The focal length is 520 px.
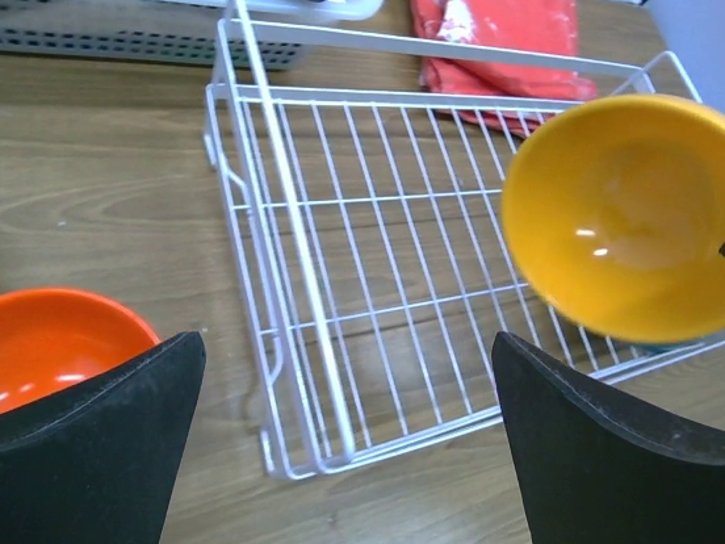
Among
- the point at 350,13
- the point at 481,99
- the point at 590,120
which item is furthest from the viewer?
the point at 481,99

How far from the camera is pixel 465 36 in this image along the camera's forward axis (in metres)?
0.471

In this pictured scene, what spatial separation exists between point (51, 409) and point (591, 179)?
22.4 cm

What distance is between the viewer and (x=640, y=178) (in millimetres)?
223

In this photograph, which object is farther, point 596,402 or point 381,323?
point 381,323

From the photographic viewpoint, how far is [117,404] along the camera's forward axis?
10.0 cm

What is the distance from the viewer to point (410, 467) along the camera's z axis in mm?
361

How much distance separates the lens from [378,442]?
35.9 cm

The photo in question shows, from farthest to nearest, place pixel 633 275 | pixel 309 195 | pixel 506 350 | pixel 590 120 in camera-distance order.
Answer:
pixel 309 195, pixel 633 275, pixel 590 120, pixel 506 350

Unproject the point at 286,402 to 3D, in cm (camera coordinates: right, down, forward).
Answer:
(-5.1, 8.7, 34.3)

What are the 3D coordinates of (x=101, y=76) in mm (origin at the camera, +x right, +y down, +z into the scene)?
(-191, -143, 377)

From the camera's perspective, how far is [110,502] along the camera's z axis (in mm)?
97

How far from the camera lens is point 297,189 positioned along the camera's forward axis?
0.410m

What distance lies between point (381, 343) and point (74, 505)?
1.013ft

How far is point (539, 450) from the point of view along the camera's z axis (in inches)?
4.35

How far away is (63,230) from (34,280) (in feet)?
0.121

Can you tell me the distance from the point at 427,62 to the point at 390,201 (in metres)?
0.160

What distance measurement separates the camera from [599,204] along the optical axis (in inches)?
9.41

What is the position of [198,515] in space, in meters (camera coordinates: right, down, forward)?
(-0.096, 0.143, 0.298)

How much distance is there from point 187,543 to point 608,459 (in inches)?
11.15

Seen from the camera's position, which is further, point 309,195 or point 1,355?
point 309,195

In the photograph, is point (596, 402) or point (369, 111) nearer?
point (596, 402)

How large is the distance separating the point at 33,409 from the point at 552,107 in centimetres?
51.5
